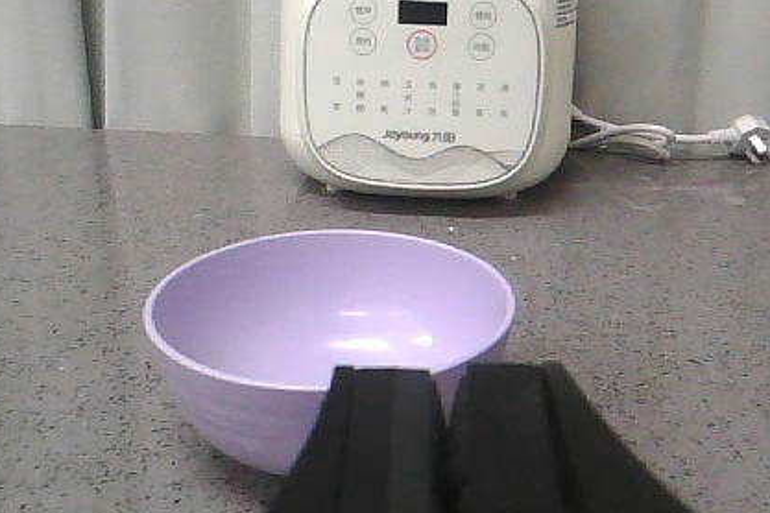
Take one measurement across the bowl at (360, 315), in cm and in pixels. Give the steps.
Physical span: about 13.1 cm
Edges: (171, 392), (490, 264)
Span in pixels = sqrt((490 - 171)^2 + (392 - 264)^2) = 344 px
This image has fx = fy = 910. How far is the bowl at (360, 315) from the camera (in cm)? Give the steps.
Depth = focal length * physical span / span in pixels = 910 * 13.1 / 344 = 34.7 cm
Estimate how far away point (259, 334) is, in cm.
37.5
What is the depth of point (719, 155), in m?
0.75
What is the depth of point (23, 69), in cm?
77.5
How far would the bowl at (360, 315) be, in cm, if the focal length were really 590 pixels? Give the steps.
Depth = focal length * physical span / span in pixels = 590 * 13.1 / 344 = 22.5 cm
